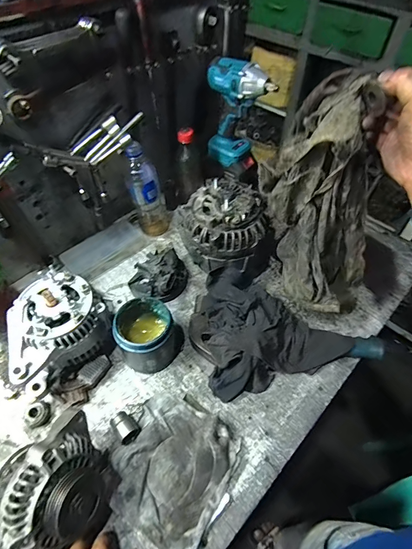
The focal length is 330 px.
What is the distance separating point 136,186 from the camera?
64.4 cm

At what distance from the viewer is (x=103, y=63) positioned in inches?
21.34

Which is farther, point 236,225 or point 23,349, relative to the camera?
point 236,225

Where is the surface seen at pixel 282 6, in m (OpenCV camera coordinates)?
(0.281, -0.989, 1.236)

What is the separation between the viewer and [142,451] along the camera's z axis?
47.7cm

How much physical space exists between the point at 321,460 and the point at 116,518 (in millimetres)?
1005

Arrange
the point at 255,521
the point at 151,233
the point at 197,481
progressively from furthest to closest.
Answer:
the point at 255,521
the point at 151,233
the point at 197,481

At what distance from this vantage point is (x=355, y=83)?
0.377 m

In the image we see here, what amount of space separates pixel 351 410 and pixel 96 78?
4.640 ft

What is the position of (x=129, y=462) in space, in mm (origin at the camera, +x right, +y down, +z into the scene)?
(-108, 265, 471)

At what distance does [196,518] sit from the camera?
432 mm

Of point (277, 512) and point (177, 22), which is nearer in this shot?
point (177, 22)

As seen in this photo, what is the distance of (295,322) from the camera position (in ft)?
1.891

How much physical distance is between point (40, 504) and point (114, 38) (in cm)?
64.8

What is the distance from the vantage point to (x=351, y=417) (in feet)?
4.379

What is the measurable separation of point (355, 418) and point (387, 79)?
132.6 centimetres

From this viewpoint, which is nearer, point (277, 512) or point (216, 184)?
point (216, 184)

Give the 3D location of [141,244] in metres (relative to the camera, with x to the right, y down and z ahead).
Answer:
(-0.141, -0.066, 0.733)

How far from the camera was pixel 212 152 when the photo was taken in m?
0.775

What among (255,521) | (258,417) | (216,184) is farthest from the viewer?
(255,521)

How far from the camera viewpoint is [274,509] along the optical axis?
1140 mm

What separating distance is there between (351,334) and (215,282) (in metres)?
0.266

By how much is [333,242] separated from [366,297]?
8.24 inches
